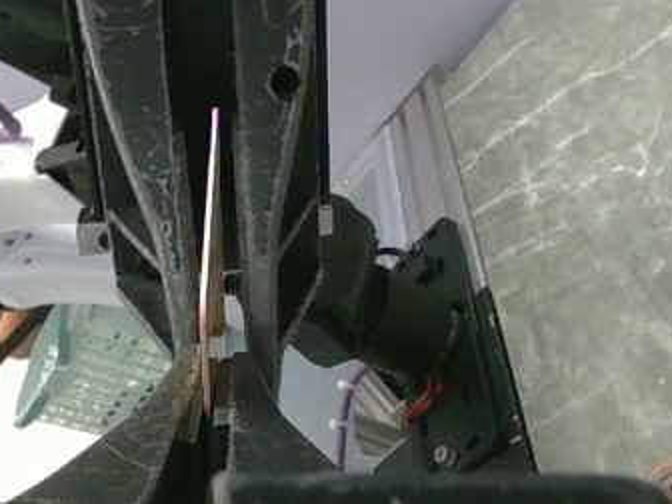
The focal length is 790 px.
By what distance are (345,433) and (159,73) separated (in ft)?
1.42

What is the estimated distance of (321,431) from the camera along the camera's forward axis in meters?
0.63

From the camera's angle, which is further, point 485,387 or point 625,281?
point 485,387

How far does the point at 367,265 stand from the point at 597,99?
181 mm

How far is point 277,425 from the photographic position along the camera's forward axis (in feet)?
0.33

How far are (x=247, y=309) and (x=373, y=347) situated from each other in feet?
1.03

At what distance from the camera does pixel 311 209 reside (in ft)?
0.74

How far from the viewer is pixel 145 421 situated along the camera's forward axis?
0.332ft

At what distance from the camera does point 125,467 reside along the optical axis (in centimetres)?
8.6

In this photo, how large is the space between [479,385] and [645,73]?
0.678 ft

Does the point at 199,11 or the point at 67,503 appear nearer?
the point at 67,503

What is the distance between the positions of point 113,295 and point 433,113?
0.33 m

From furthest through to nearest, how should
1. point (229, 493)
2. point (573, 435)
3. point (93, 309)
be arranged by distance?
point (93, 309) > point (573, 435) > point (229, 493)

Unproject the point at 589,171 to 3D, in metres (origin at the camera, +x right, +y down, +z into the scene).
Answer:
(0.149, -0.048, 0.486)

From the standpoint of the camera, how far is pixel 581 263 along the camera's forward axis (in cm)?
45.7

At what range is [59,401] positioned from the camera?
2.931 ft

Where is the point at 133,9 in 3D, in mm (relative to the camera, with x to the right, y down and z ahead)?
(-50, -60, 190)

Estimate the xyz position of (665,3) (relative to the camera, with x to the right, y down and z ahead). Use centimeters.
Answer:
(19.4, -14.8, 49.2)

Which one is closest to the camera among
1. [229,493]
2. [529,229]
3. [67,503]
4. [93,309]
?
[229,493]

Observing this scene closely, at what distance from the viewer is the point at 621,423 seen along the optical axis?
387mm

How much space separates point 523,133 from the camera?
1.847 ft

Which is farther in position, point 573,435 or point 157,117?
point 573,435
